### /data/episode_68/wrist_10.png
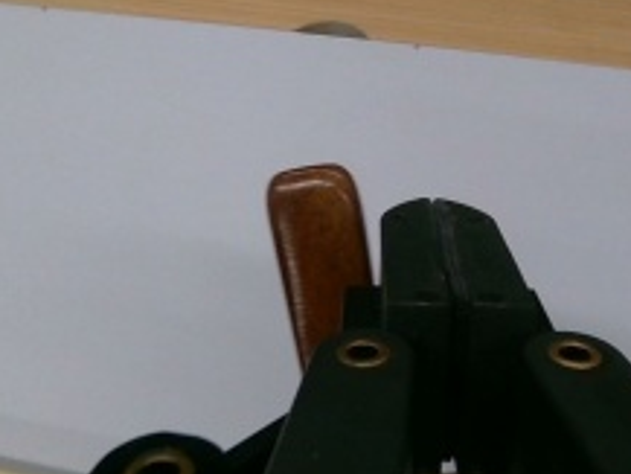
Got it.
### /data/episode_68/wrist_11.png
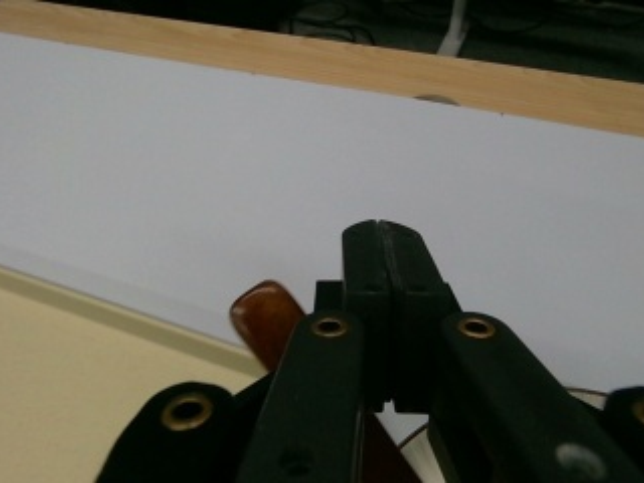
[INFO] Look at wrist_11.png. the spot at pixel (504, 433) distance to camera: 5cm
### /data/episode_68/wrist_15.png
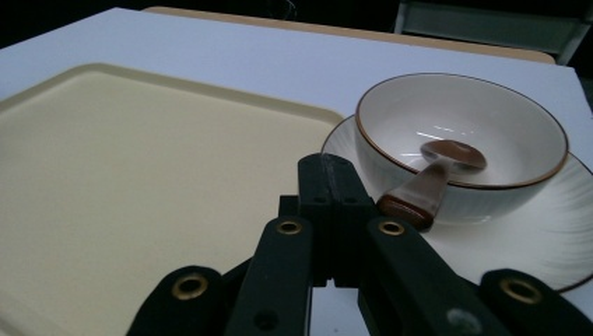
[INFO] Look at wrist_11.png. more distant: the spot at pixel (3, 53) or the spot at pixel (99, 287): the spot at pixel (3, 53)
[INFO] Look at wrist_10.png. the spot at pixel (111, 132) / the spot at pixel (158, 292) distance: 9cm
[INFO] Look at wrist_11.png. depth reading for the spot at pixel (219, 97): 35cm
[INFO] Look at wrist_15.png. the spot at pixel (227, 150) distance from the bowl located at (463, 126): 19cm
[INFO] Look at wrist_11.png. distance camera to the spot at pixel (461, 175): 28cm
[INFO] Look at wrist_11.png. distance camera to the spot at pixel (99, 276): 26cm
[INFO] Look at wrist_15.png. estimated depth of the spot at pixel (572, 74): 36cm
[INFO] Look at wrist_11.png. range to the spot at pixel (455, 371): 7cm
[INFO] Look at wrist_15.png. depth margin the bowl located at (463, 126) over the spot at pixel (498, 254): 3cm
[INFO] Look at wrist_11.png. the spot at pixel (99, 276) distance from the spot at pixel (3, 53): 30cm
